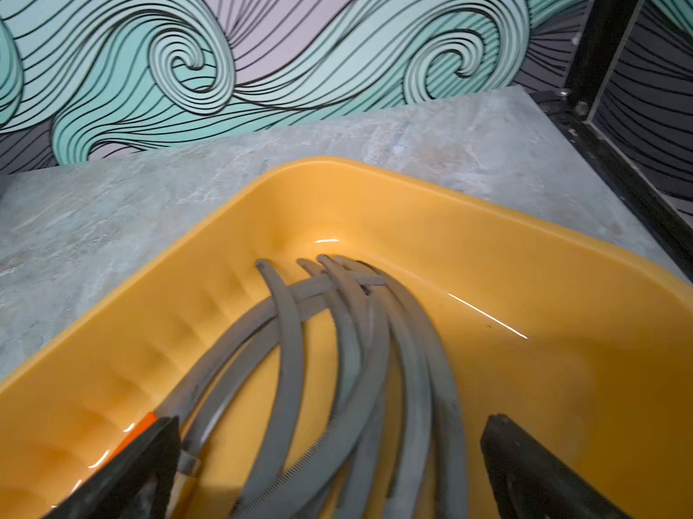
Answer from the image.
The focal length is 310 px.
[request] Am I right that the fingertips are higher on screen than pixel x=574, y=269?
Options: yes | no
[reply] no
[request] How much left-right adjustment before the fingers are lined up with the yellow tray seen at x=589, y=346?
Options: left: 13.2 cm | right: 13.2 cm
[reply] right: 13.2 cm
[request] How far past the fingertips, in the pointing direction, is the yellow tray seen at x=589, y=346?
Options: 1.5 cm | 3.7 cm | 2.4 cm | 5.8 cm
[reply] 5.8 cm
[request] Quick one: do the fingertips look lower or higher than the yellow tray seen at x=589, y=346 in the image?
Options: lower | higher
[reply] lower
